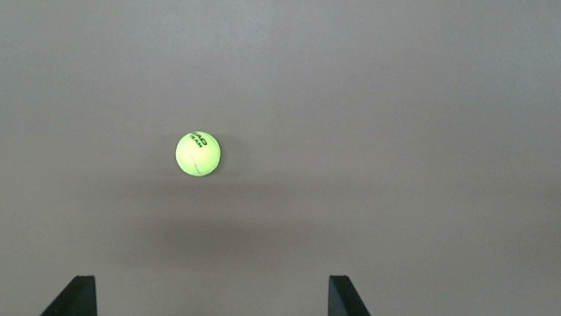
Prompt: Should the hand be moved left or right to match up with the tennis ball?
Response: left

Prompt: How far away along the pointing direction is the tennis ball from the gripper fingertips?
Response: 0.401 m

